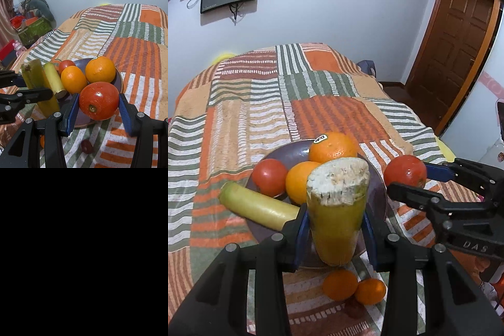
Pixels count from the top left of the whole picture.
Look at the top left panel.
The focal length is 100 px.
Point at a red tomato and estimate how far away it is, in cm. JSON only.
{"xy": [99, 101], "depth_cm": 9.4}
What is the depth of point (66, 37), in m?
0.419
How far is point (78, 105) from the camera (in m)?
0.108
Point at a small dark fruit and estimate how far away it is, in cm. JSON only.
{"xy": [86, 146], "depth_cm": 12.5}
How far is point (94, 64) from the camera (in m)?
0.201
